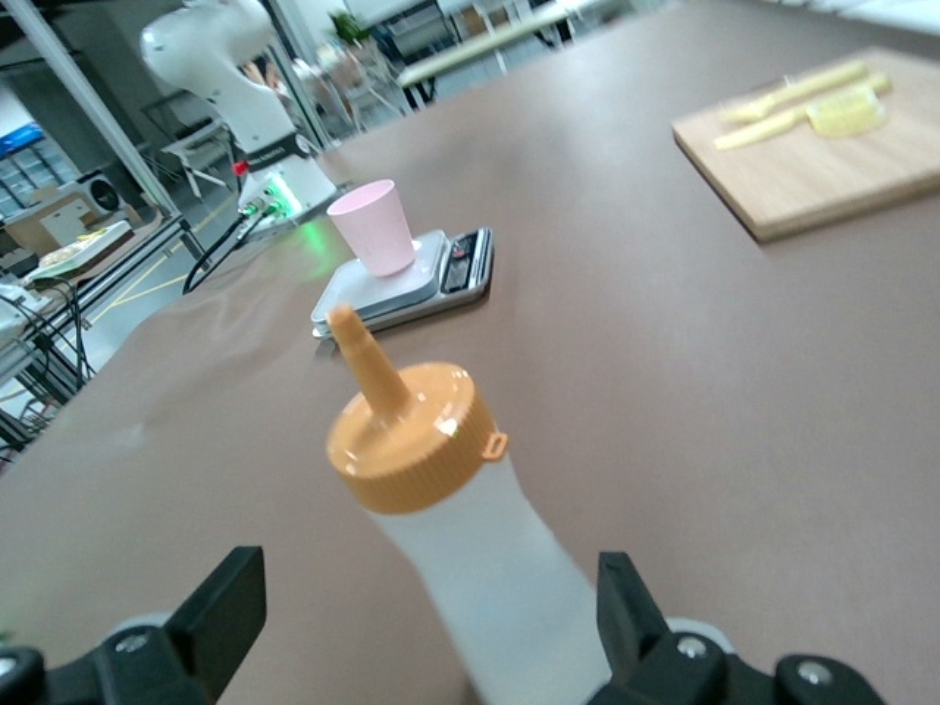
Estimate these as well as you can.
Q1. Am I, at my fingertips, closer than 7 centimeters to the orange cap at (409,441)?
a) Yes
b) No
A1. a)

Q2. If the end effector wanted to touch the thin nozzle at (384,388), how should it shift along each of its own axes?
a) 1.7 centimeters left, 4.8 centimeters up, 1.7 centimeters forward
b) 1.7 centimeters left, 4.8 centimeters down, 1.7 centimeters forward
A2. a)

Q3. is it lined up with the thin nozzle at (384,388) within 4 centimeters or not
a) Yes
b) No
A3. b)

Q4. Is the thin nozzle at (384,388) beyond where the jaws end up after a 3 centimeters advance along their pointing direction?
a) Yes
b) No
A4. b)

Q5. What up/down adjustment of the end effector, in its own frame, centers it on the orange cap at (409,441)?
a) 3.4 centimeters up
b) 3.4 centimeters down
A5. a)

